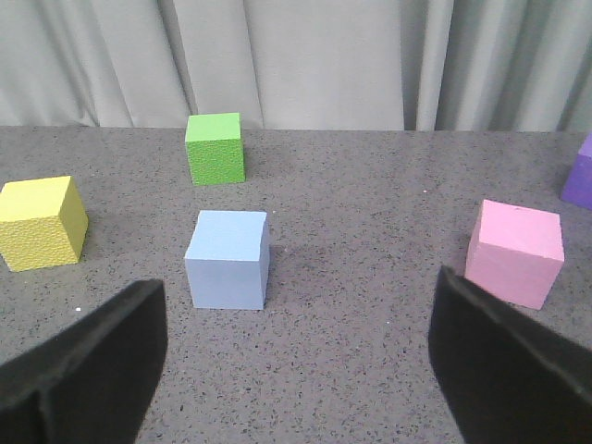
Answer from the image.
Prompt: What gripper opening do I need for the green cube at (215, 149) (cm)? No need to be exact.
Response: I'd estimate 6 centimetres.

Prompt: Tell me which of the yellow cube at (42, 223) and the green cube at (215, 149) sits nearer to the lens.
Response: Should be the yellow cube.

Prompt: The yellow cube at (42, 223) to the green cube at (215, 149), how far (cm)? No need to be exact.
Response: Close to 19 centimetres.

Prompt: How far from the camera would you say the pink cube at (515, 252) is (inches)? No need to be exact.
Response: 14 inches.

